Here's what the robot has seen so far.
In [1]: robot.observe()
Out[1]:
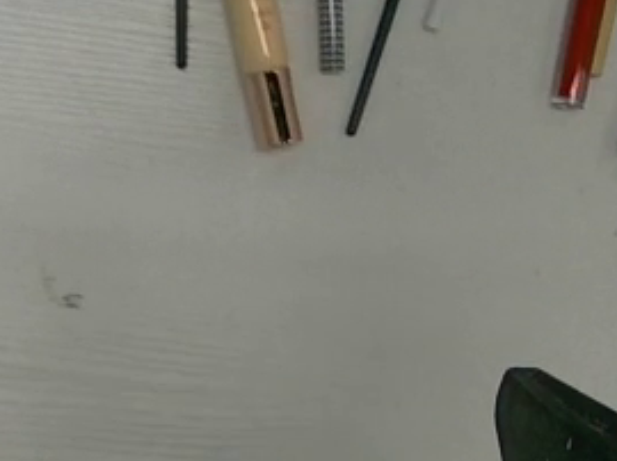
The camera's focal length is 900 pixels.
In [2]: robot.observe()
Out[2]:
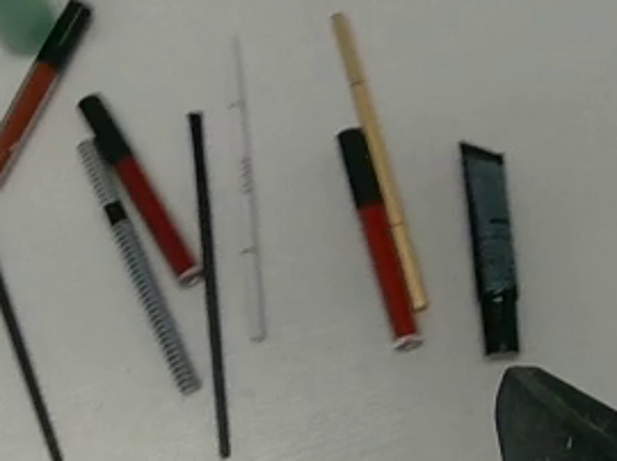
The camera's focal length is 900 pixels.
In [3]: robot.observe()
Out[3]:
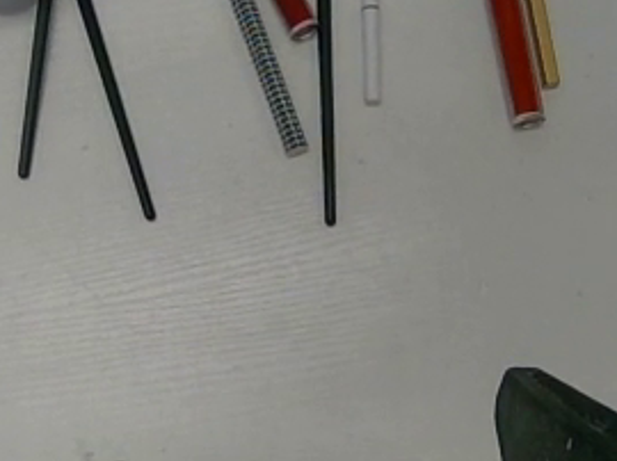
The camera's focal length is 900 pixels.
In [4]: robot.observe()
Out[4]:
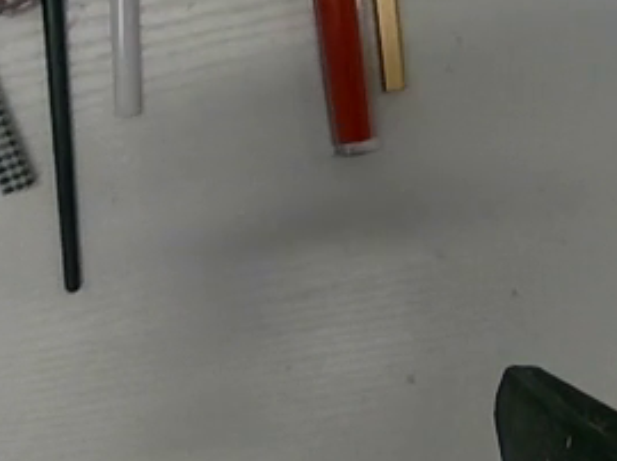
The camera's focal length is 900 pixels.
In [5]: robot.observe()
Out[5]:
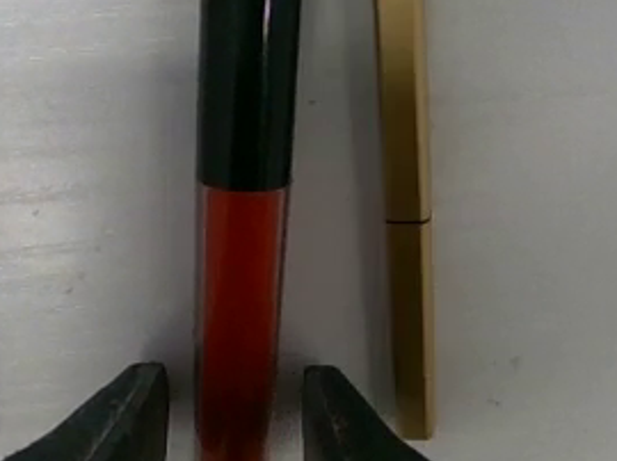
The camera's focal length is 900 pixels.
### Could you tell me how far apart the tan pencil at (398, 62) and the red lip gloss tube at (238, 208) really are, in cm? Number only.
2.9

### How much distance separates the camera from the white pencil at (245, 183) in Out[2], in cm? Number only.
41.5

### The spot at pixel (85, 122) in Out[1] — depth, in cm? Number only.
34.0

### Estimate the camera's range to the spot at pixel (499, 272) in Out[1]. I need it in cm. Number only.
38.4

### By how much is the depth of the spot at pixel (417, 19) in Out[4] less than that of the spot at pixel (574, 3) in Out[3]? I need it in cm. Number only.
13.4

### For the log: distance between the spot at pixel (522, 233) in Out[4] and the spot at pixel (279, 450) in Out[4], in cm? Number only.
9.6

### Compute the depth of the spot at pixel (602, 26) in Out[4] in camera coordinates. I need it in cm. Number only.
25.0

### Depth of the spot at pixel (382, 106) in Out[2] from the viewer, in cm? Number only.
43.1

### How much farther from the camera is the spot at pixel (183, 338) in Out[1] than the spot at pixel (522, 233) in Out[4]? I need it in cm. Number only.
9.6

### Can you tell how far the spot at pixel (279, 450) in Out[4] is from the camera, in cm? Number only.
26.8

